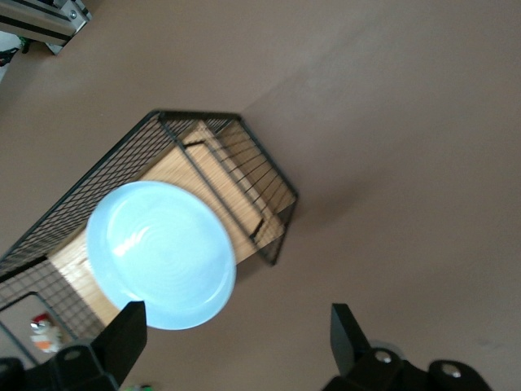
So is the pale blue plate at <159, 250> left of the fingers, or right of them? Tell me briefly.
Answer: Relative to the gripper, the pale blue plate at <159, 250> is on the left.
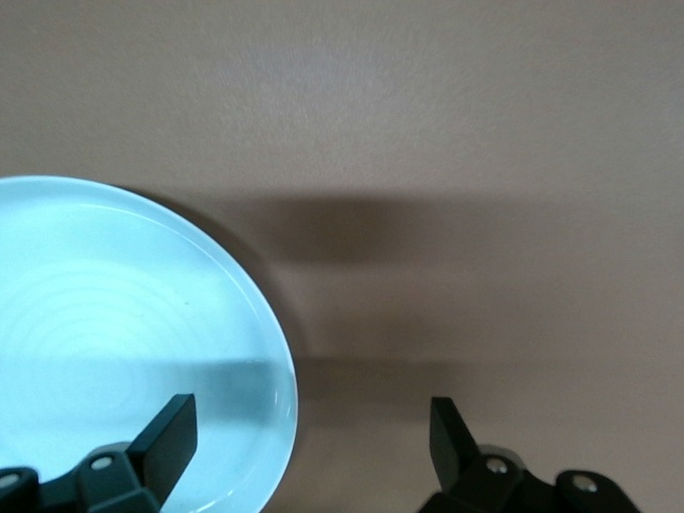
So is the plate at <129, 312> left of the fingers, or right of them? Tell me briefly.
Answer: Relative to the gripper, the plate at <129, 312> is on the left.
